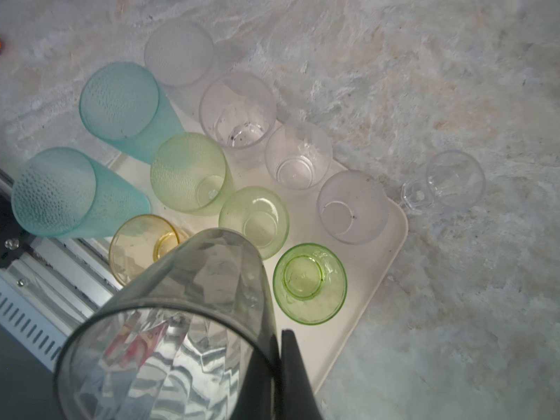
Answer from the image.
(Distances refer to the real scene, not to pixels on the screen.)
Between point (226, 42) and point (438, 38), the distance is 0.332 m.
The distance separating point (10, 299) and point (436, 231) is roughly 0.582 m.
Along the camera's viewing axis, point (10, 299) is 0.308 m out.
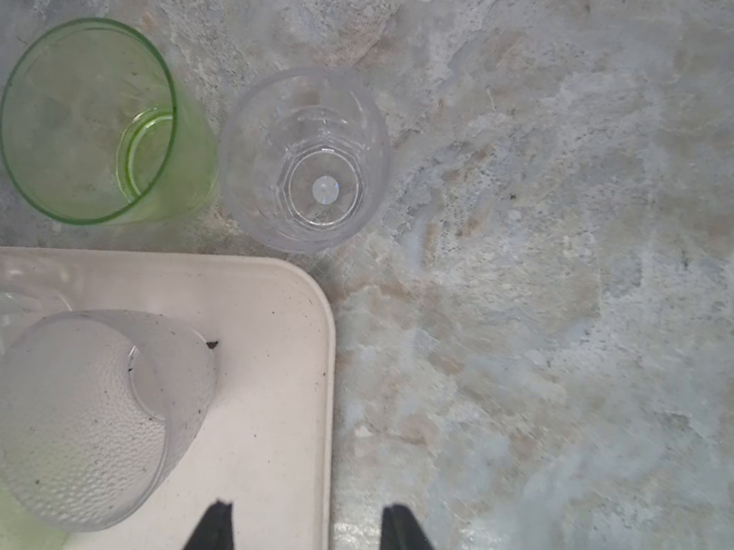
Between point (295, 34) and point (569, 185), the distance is 0.153 m.
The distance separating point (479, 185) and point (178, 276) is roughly 0.157 m.
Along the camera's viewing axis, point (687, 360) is 0.245 m out.
